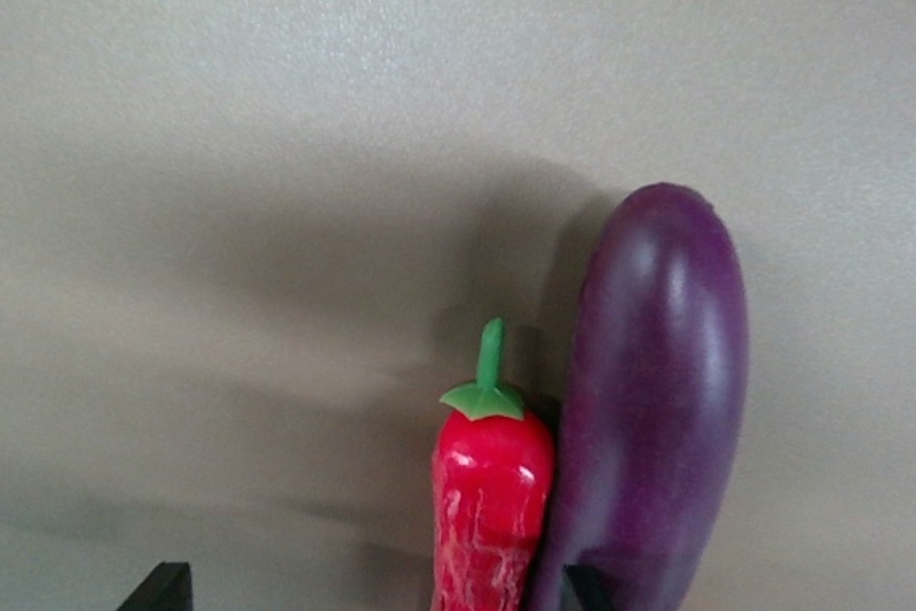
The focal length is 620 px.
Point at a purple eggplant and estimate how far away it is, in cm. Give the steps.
Location: (648, 428)
Edge pixels: (558, 448), (723, 489)
Size in pixels = √((723 - 558)² + (489 - 448)²) = 170 px
Real size ≈ 3.7 cm
Distance from the camera = focal length × real size / size in pixels = 620 × 3.7 / 170 = 13.5 cm
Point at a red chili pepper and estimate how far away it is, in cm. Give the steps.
Location: (496, 449)
Edge pixels: (435, 520), (537, 541)
Size in pixels = √((537 - 435)² + (541 - 520)²) = 104 px
Real size ≈ 2.5 cm
Distance from the camera = focal length × real size / size in pixels = 620 × 2.5 / 104 = 14.9 cm
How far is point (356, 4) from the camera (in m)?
0.130
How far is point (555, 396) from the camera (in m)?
0.165
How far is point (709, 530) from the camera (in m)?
0.143
